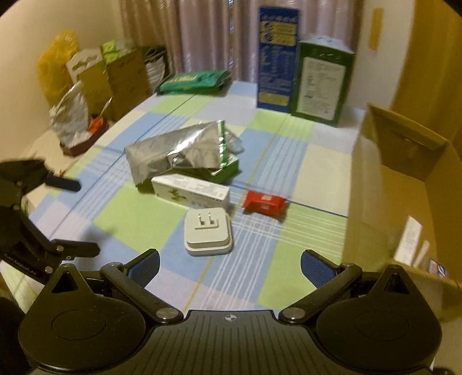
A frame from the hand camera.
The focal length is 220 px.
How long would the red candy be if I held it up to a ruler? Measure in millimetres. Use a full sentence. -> The actual length of the red candy is close to 62 mm.
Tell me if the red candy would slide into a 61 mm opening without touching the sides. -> yes
